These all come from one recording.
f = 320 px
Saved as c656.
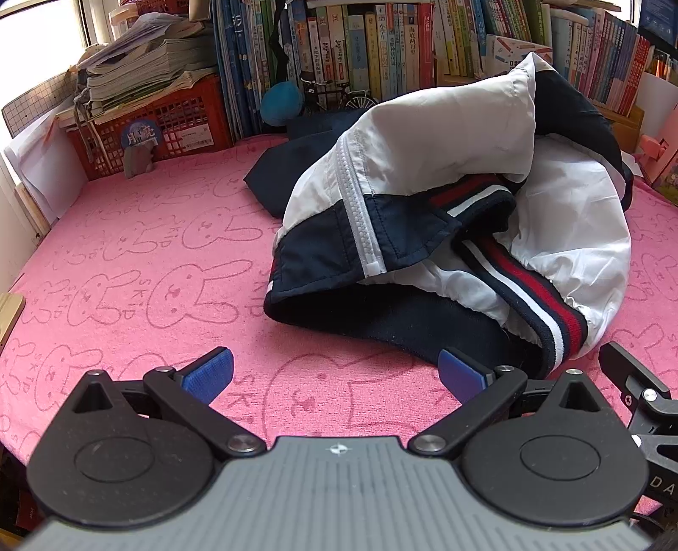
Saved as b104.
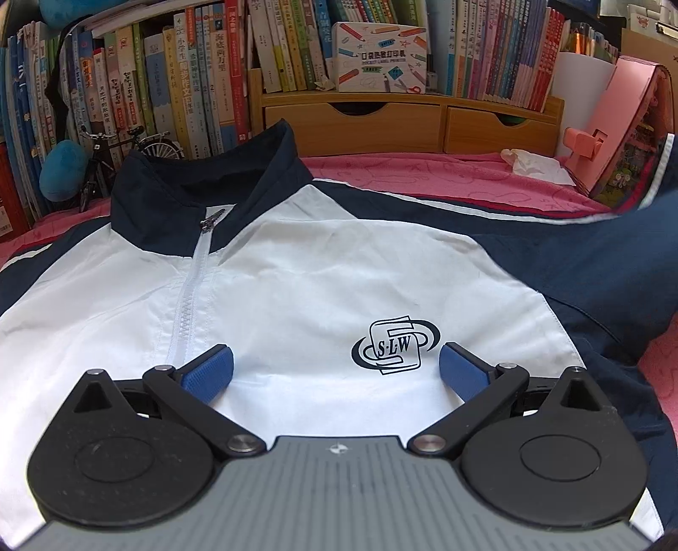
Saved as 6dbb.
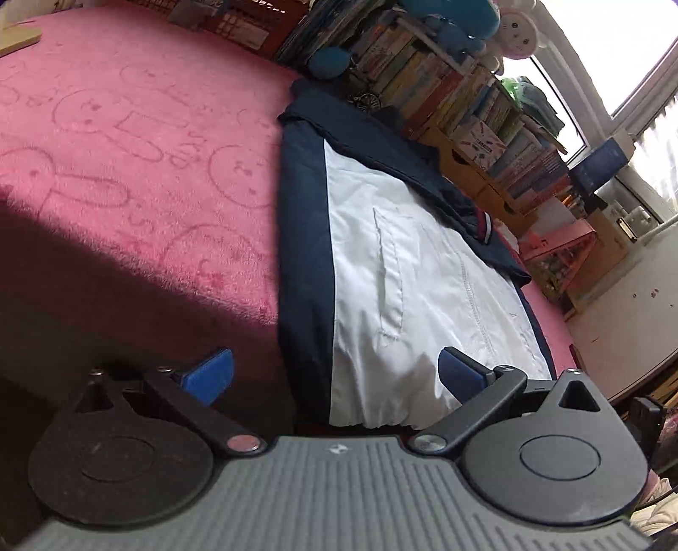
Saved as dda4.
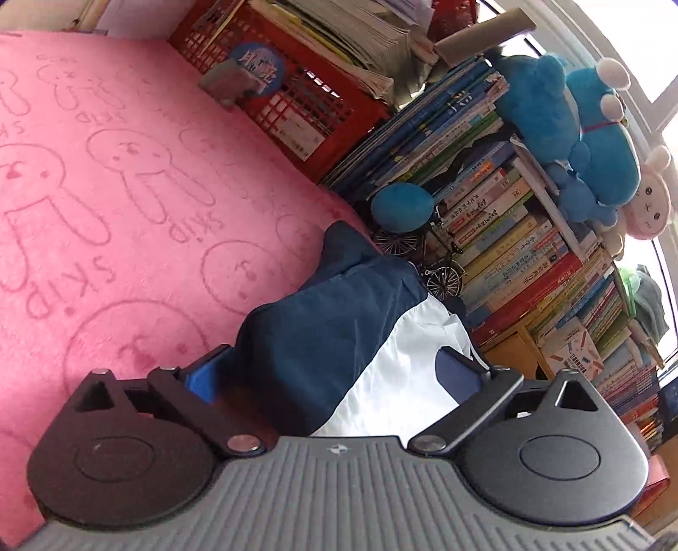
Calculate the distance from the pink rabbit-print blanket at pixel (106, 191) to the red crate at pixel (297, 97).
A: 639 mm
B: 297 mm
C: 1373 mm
B: 297 mm
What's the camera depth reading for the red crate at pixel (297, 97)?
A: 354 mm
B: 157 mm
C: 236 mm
A: 354 mm
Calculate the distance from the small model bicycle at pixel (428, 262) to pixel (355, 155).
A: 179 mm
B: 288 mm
A: 179 mm
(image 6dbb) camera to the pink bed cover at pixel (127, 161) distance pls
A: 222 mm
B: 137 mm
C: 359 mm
B: 137 mm
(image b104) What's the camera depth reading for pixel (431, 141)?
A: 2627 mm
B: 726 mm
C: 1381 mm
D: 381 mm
D: 381 mm
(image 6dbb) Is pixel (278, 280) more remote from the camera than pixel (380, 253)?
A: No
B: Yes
A: No
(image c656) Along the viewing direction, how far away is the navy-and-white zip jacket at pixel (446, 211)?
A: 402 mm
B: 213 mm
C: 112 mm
B: 213 mm
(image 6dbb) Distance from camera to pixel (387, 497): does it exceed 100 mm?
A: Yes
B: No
B: No
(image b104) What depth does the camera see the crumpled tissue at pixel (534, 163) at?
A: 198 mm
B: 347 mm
B: 347 mm
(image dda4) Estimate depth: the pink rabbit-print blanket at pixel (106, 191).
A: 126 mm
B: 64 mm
A: 126 mm
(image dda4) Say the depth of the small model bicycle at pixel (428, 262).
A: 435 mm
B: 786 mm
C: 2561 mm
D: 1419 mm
A: 435 mm
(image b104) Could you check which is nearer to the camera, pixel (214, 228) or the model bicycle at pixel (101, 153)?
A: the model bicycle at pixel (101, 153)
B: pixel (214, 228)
B: pixel (214, 228)
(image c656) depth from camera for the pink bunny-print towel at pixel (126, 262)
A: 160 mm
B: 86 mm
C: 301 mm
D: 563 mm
C: 301 mm
